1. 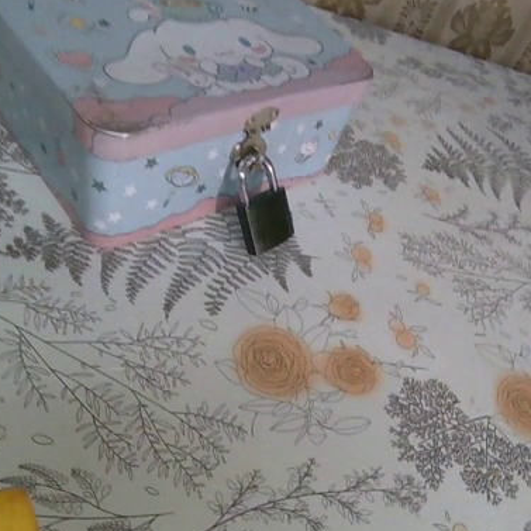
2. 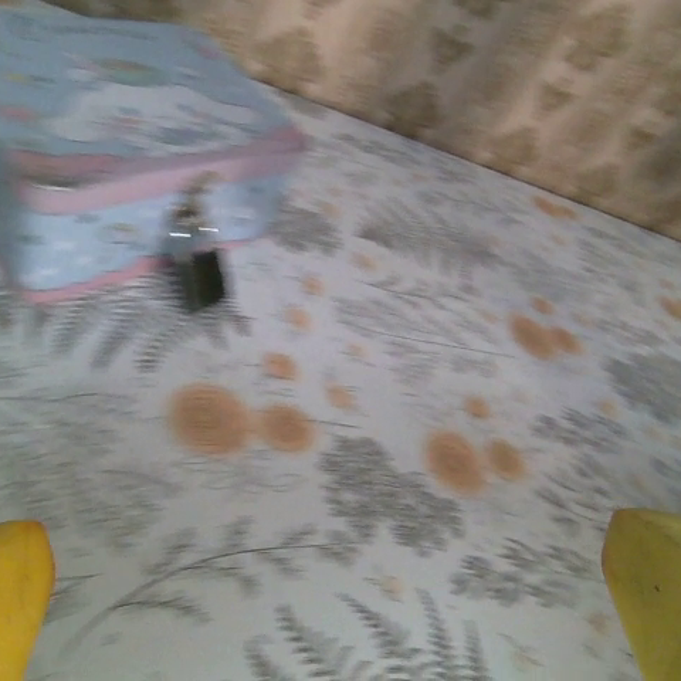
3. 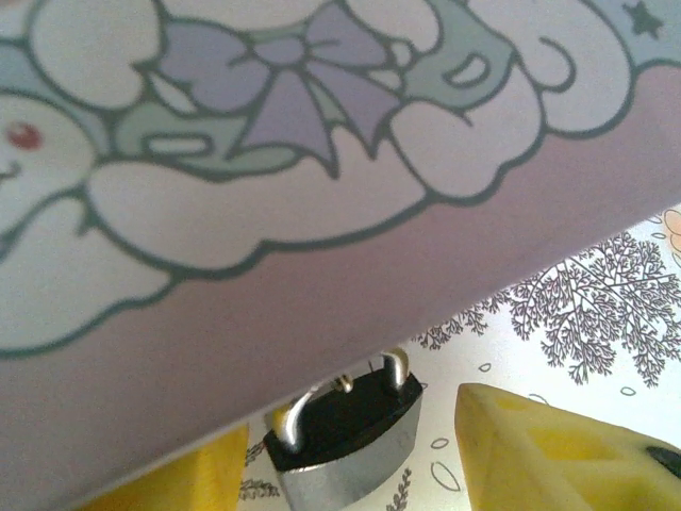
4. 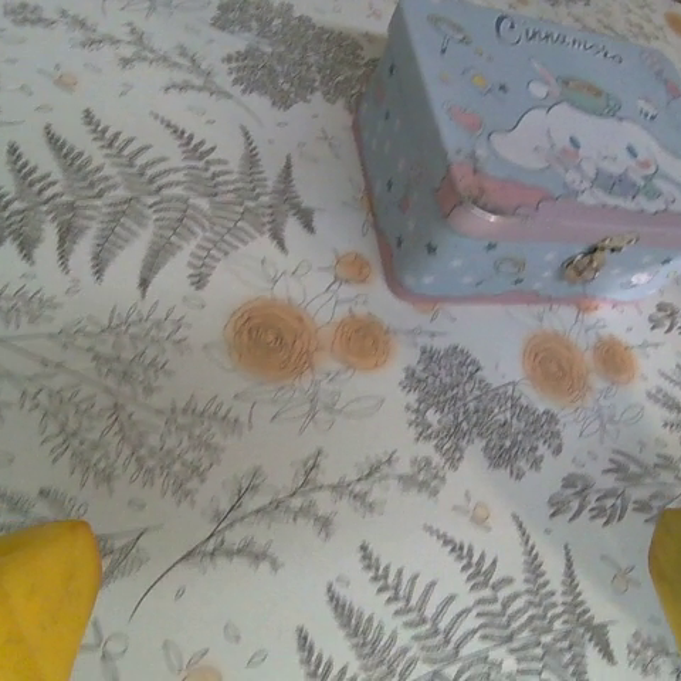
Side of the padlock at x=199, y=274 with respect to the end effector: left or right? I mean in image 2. That's left.
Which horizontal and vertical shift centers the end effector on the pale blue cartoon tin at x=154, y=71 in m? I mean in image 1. Move 0.069 m left and 0.062 m up to align with the pale blue cartoon tin at x=154, y=71.
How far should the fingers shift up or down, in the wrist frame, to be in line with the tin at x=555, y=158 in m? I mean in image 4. It's 0.039 m up.
